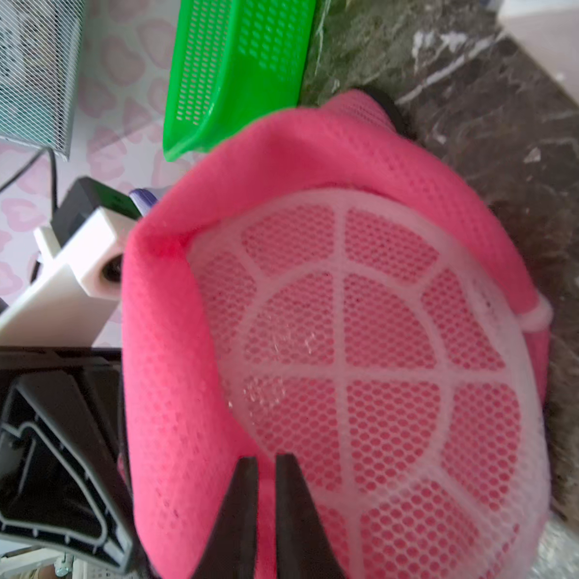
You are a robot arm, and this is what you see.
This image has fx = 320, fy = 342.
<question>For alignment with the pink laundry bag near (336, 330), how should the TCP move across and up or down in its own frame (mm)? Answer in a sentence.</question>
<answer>The sideways and vertical offset from the gripper's axis to the pink laundry bag near (336, 330) is 28mm to the right and 21mm up.</answer>
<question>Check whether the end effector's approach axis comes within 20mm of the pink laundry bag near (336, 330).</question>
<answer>no</answer>
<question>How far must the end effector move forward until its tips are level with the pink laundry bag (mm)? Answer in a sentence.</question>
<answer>In the gripper's forward direction, the gap from the tips to the pink laundry bag measures 40mm.</answer>
